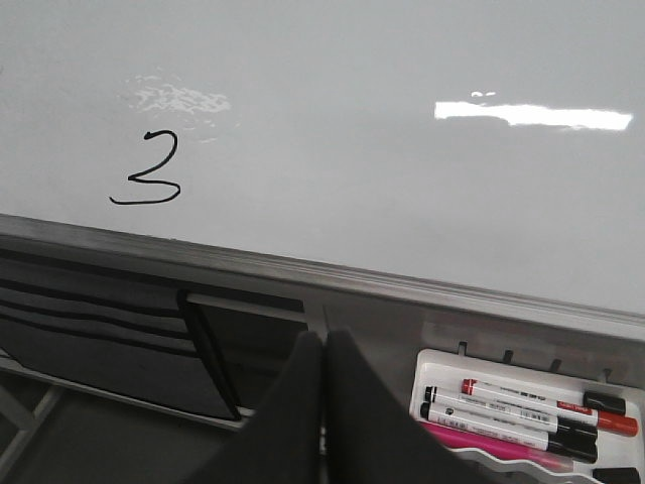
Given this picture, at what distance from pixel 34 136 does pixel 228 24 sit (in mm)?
207

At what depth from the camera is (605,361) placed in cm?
41.6

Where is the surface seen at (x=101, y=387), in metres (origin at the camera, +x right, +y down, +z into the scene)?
(-0.352, 0.243, 0.777)

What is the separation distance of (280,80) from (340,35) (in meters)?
0.053

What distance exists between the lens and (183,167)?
39.8cm

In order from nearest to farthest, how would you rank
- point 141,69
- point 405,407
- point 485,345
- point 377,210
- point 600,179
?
point 600,179 < point 377,210 < point 141,69 < point 485,345 < point 405,407

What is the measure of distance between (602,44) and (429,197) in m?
0.136

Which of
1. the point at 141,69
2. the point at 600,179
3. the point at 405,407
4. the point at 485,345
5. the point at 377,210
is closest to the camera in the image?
the point at 600,179

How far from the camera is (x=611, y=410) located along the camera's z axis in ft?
1.407

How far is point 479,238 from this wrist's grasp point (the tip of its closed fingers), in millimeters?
250

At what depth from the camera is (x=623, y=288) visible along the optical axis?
0.324m

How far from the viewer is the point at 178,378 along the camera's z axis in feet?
2.156

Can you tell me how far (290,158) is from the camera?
369 mm

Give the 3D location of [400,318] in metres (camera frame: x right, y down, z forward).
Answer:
(0.067, 0.079, 0.451)

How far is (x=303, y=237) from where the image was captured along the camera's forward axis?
0.380 m

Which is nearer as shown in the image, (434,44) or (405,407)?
(434,44)

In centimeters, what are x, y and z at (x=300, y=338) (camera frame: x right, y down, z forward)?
(-0.6, 2.3, 10.8)

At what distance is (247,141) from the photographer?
1.236 feet

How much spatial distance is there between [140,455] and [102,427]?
5.30 inches

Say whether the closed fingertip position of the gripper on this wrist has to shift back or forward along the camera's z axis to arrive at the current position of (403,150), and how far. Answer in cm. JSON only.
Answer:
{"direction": "forward", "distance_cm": 22.7}

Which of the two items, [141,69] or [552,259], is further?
[141,69]

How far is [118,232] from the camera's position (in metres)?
0.428

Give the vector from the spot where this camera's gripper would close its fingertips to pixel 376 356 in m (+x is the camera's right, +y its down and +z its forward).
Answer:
(0.050, 0.096, 0.389)

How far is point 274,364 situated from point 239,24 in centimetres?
38.3

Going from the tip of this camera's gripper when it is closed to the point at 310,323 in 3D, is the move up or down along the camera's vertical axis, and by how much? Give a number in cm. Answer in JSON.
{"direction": "down", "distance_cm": 5.9}

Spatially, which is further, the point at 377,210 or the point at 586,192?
the point at 377,210

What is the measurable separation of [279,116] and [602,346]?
281 millimetres
